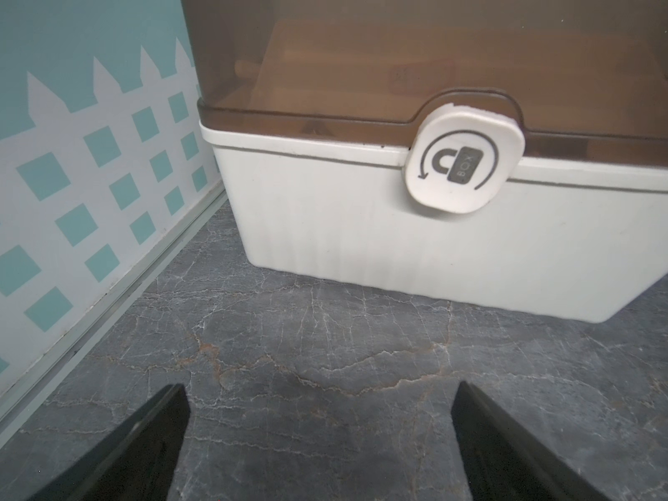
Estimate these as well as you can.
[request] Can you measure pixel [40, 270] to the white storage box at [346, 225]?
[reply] approximately 27.5 cm
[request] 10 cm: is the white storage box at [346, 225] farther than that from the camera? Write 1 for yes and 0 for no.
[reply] 1
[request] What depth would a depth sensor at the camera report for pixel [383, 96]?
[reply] approximately 13.5 cm
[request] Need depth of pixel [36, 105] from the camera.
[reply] approximately 21.0 cm
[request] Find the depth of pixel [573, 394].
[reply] approximately 20.2 cm
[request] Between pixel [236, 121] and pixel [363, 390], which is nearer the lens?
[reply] pixel [236, 121]
